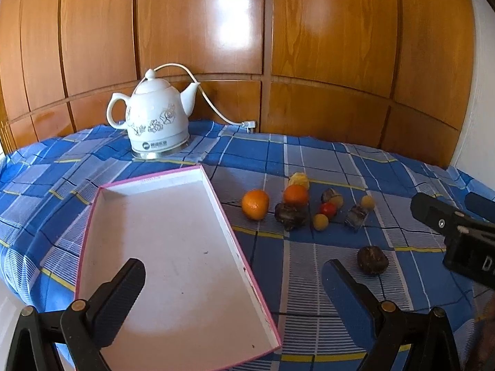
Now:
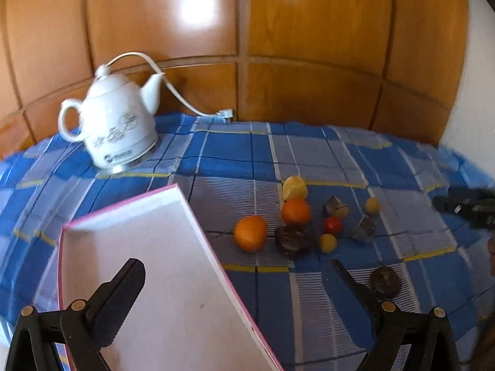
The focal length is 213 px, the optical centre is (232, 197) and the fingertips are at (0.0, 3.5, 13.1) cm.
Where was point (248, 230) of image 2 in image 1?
[252, 199]
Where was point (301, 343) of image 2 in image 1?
[287, 295]
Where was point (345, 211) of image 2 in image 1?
[340, 200]
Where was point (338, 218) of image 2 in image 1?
[333, 205]
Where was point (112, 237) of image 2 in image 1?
[142, 200]
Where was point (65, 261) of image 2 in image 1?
[96, 214]
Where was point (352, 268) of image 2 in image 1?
[342, 246]
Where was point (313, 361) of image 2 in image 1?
[297, 314]
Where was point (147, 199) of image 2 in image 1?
[176, 175]
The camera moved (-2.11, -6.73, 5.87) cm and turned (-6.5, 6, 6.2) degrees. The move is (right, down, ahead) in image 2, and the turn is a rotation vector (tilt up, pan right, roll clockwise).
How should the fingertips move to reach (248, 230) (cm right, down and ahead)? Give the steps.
Match in image 1: (252, 199)
Lens distortion: small
With the camera's turn undone = (252, 199) rotated by (6.5, -6, -6.2) degrees = (228, 174)
Shift in y = 174 − 230 = -56 px
Pixels from centre = 174 − 197 = -23 px
Depth = (focal length × move down − pixels from centre × move ahead) ÷ shift = (213 × (-6.73) − (-23) × 5.87) ÷ (-56) = (-1433.49 − (-135.01)) ÷ (-56) = -1298.48 ÷ (-56) = 23.2 cm
Right of the camera = (x − centre x) × depth ÷ focal length = (248 − 232) × 23.2 ÷ 213 = 1.7 cm
Down from the camera = (y − centre y) × depth ÷ focal length = (230 − 197) × 23.2 ÷ 213 = 3.6 cm
Offset = (right, down, depth) − fingertips = (1.7, 3.6, 23.2) − (0.0, 3.5, 13.1) = (1.7, 0.1, 10.1) cm
Between the fingers? no
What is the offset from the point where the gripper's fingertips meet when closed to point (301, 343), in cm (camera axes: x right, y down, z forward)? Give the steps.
Match in image 1: (287, 295)
Lens distortion: too large to triangulate
Estimated depth ≈ 16.5 cm
Right of the camera ≈ 6.8 cm
Down from the camera ≈ 14.3 cm
Offset = (right, down, depth) − fingertips = (6.8, 14.3, 16.5) − (0.0, 3.5, 13.1) = (6.8, 10.8, 3.4) cm
Between the fingers? no
